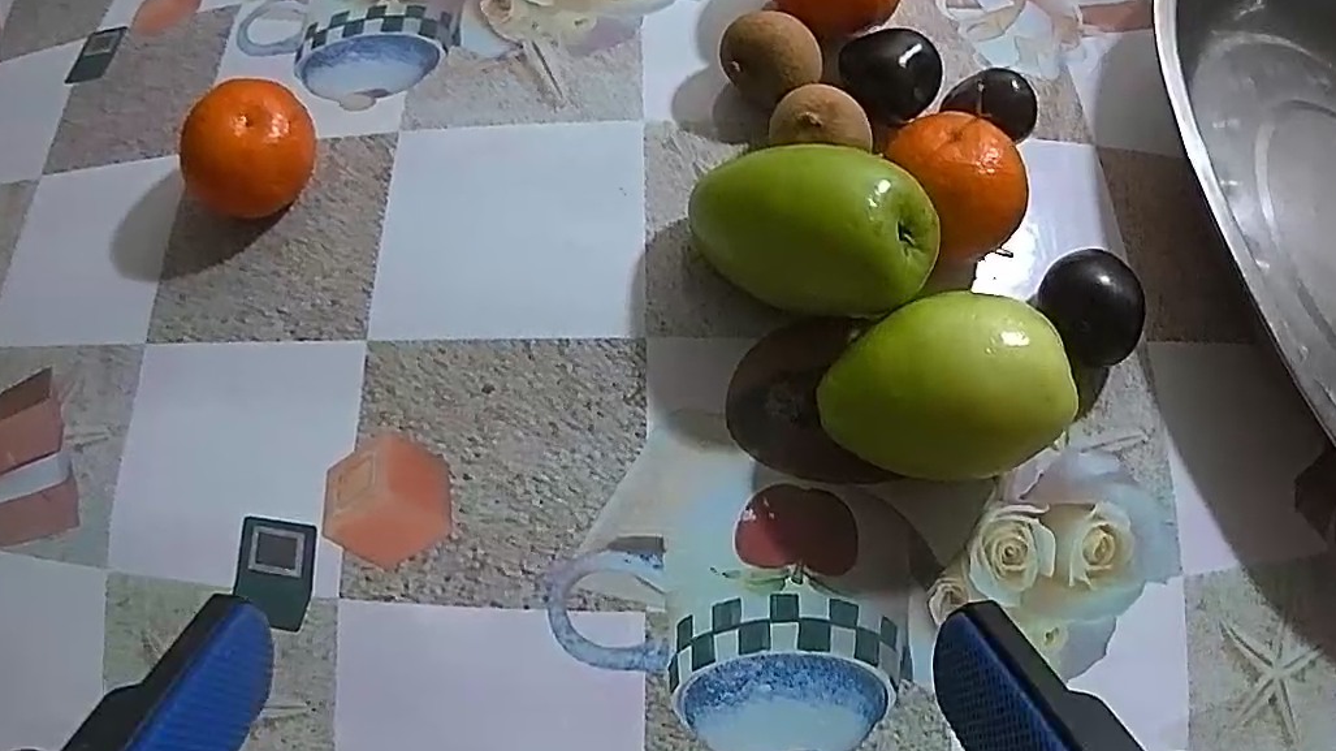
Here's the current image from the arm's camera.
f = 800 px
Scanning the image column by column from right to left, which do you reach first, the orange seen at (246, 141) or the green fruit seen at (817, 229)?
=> the green fruit
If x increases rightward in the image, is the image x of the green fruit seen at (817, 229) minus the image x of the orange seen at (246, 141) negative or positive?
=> positive
